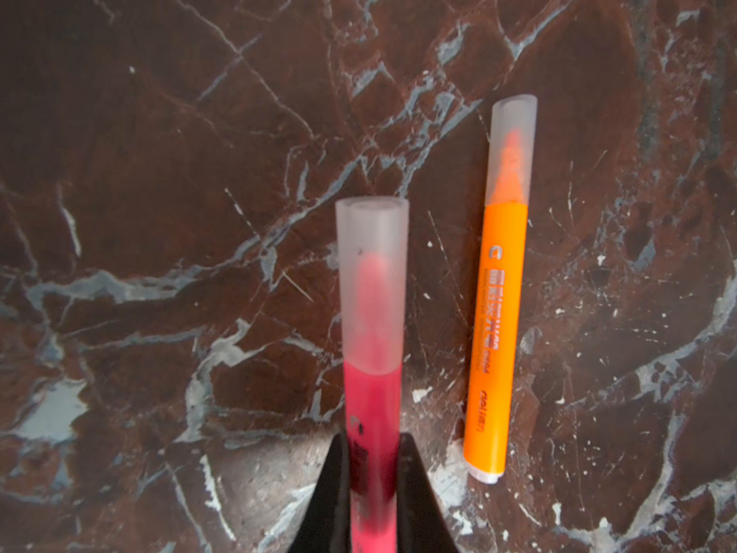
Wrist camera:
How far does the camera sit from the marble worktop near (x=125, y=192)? I'd say 9.7 cm.
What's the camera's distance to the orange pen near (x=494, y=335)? Maybe 11.4 cm.
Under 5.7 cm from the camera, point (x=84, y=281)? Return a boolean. False
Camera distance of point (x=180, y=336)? The camera is 10.3 cm from point (x=180, y=336).
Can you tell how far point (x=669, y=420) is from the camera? Approximately 15.2 cm.
